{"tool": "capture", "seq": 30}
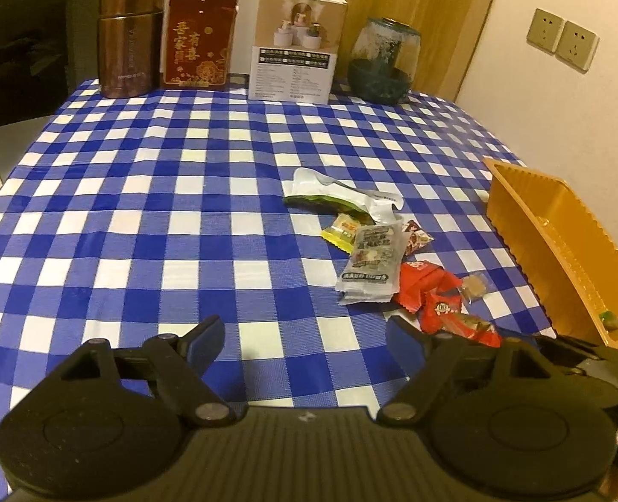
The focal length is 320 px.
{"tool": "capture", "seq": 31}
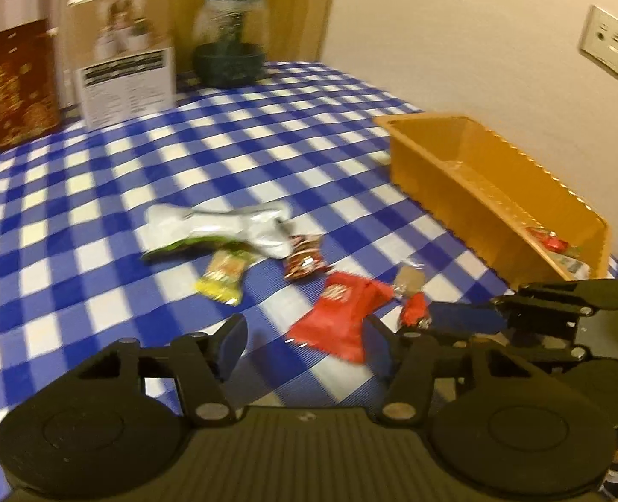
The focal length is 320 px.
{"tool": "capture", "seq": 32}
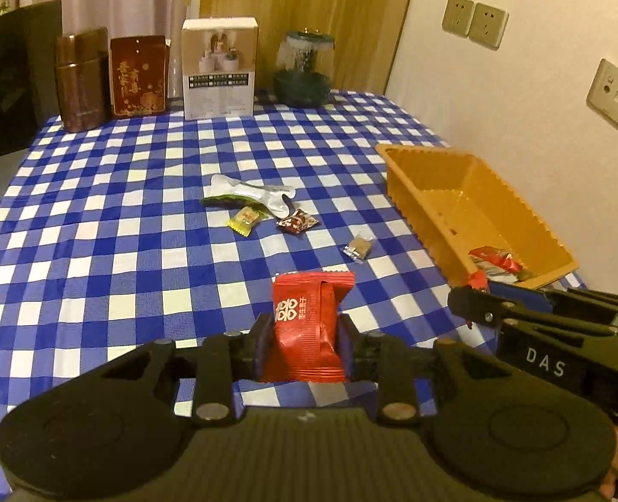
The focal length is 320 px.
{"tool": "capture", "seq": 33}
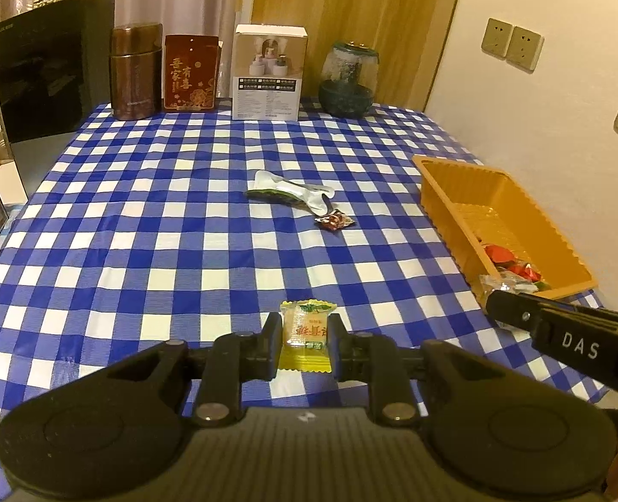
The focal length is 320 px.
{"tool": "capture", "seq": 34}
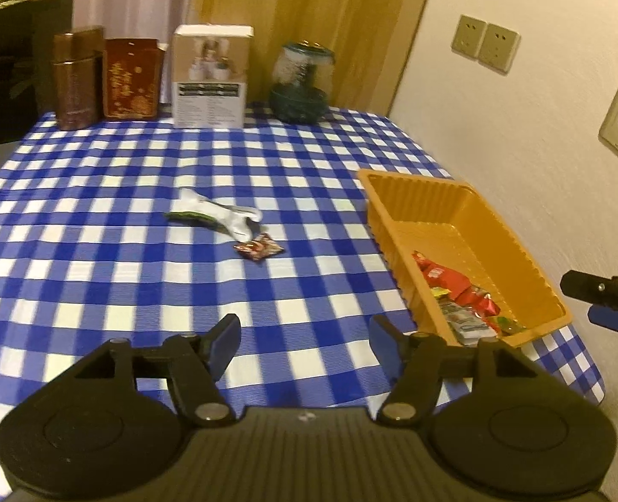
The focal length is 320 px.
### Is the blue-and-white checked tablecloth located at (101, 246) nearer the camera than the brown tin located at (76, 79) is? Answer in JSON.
{"answer": true}

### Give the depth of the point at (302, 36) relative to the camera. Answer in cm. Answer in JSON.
{"answer_cm": 58}

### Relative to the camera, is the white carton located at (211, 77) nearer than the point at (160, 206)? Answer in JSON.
{"answer": false}

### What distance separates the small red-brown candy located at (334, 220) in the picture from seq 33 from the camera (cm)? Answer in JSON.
{"answer_cm": 38}

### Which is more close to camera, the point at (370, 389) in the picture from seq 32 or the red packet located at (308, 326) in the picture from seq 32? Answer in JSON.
{"answer": "red packet located at (308, 326) in the picture from seq 32"}

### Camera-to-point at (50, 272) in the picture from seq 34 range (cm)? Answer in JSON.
{"answer_cm": 25}

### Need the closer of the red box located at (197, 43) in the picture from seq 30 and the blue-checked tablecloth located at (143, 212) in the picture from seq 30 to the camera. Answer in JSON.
{"answer": "blue-checked tablecloth"}

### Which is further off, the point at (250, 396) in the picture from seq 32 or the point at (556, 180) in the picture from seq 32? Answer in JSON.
{"answer": "point at (556, 180) in the picture from seq 32"}

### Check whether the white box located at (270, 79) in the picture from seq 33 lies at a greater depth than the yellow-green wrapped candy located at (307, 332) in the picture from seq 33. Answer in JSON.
{"answer": true}

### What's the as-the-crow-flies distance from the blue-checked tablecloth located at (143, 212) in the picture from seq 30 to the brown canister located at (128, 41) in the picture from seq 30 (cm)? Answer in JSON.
{"answer_cm": 32}

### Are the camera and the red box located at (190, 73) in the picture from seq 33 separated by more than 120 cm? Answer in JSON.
{"answer": false}

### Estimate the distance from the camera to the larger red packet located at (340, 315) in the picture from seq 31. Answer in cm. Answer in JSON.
{"answer_cm": 18}

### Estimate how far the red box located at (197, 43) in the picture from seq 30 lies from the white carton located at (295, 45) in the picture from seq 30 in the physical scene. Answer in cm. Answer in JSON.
{"answer_cm": 16}

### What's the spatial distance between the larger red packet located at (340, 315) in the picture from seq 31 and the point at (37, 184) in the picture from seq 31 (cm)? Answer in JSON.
{"answer_cm": 33}

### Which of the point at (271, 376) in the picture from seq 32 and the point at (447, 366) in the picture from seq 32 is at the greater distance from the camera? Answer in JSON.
{"answer": "point at (271, 376) in the picture from seq 32"}

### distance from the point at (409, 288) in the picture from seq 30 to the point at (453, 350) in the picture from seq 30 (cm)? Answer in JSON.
{"answer_cm": 15}

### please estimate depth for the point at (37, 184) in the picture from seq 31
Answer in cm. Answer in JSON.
{"answer_cm": 24}

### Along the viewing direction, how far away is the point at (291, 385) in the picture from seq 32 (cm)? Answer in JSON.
{"answer_cm": 24}

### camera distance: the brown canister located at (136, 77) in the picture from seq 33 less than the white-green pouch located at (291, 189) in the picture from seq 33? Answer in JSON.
{"answer": false}

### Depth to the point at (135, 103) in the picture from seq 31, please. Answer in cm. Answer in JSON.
{"answer_cm": 35}

